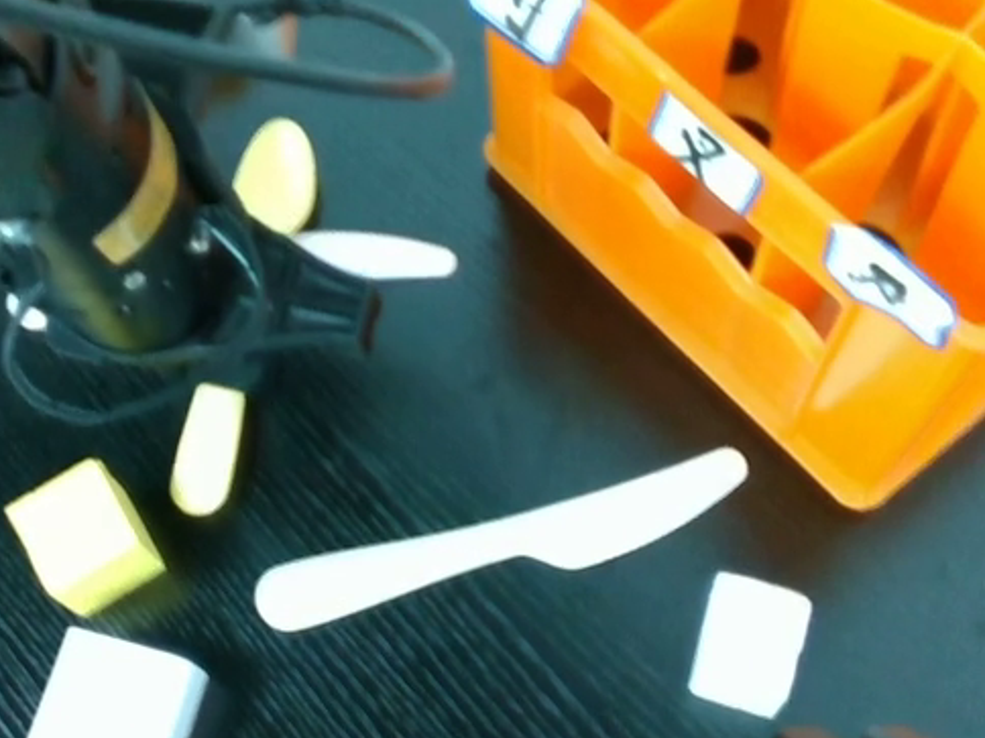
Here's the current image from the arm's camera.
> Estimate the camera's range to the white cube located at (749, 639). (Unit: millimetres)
399
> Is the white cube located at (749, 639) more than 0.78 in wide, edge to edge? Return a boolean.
true
